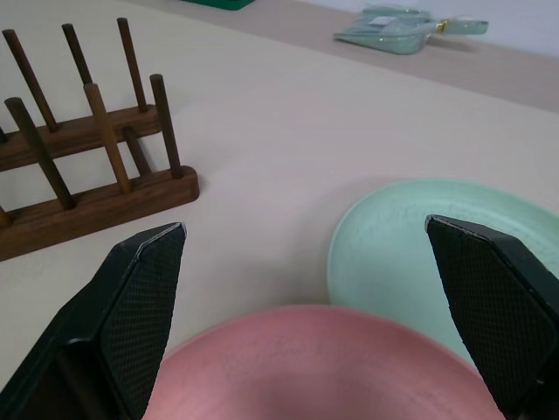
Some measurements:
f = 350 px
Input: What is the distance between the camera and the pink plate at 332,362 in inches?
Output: 6.4 inches
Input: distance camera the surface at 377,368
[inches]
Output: 6.3 inches
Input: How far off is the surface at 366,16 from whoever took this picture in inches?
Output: 22.1 inches
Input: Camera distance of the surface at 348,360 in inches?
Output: 6.3 inches
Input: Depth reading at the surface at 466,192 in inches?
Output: 10.3 inches
